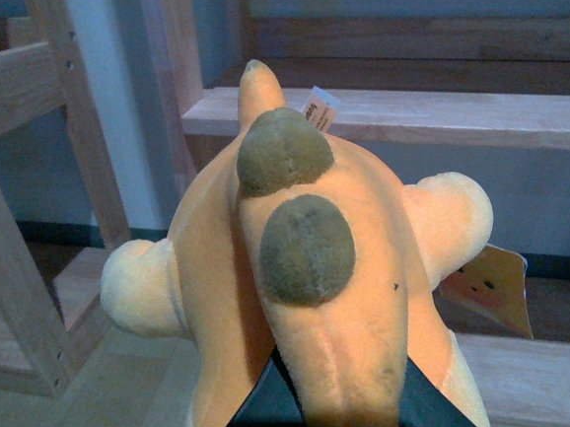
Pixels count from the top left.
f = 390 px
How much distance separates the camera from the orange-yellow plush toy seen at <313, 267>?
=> 2.5 inches
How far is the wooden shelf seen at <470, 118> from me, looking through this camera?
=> 14.0 inches
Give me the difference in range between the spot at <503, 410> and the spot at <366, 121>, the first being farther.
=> 8.2 inches
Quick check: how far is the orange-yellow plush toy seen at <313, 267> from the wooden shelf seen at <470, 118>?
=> 13.8 inches
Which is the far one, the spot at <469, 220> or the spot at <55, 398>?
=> the spot at <55, 398>
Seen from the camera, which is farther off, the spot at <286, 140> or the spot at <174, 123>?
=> the spot at <174, 123>
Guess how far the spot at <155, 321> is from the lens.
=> 5.8 inches
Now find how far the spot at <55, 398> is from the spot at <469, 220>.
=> 30.2 inches
